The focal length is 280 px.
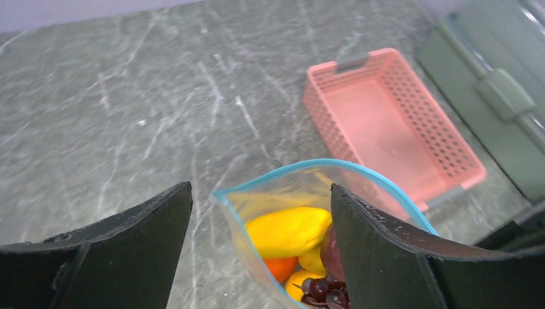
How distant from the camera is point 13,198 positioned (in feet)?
1.317

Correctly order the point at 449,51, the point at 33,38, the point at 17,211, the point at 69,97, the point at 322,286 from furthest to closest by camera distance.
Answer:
the point at 449,51 → the point at 33,38 → the point at 69,97 → the point at 17,211 → the point at 322,286

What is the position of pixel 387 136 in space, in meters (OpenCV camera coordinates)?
(0.233, -0.041, 0.559)

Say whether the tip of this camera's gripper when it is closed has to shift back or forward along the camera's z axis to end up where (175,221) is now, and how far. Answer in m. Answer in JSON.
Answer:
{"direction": "back", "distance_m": 0.026}

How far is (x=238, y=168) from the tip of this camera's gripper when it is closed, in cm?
33.4

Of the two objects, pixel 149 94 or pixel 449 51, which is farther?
pixel 449 51

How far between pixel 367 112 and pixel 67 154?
55.0 centimetres

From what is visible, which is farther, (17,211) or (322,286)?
(17,211)

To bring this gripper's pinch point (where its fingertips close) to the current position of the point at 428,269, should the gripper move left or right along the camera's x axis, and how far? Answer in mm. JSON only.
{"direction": "right", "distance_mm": 38}

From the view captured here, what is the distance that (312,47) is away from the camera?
2.069 feet

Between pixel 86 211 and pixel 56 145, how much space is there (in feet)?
0.413

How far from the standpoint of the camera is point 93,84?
19.64 inches

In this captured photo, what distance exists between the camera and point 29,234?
1.268 feet

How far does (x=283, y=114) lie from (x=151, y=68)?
271 mm

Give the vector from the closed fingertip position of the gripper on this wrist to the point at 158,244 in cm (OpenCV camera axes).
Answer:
(-3.7, 1.7, -4.3)

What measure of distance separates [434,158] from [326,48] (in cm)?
33.2

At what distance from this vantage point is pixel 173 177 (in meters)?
0.454

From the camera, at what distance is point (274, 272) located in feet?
1.100

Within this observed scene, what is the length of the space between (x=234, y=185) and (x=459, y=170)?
0.407 meters

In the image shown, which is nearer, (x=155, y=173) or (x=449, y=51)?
(x=155, y=173)

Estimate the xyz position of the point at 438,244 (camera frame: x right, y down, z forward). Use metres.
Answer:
(0.044, 0.023, 0.072)

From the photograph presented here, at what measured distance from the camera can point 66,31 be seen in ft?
1.760

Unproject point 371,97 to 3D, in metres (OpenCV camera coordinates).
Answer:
(0.213, -0.126, 0.593)

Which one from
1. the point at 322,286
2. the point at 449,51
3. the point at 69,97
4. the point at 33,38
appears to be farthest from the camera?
the point at 449,51

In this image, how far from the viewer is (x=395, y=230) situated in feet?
0.279

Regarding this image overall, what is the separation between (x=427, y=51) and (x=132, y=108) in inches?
25.17

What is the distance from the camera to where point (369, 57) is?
53.3 centimetres
